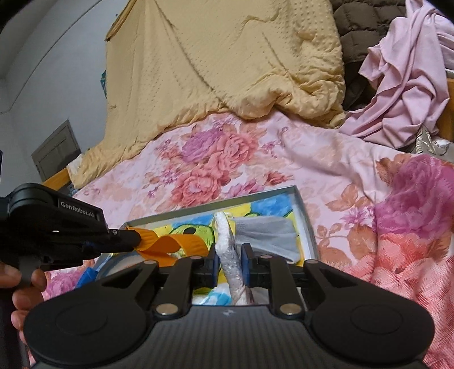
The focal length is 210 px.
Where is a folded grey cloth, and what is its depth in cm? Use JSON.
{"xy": [267, 236], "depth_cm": 24.2}
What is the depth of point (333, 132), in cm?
35.0
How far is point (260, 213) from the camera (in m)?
0.332
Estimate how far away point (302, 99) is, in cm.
47.1
